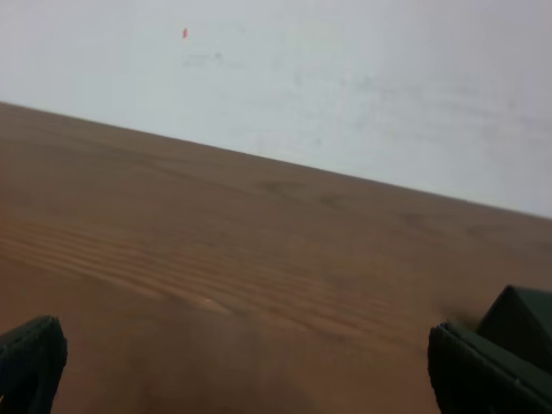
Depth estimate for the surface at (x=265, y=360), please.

28.9 centimetres

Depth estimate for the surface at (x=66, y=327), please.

27.4 centimetres

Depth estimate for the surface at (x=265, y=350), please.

29.7 centimetres

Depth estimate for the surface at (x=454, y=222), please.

56.0 centimetres

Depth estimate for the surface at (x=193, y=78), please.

57.7 centimetres

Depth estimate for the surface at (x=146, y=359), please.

26.6 centimetres

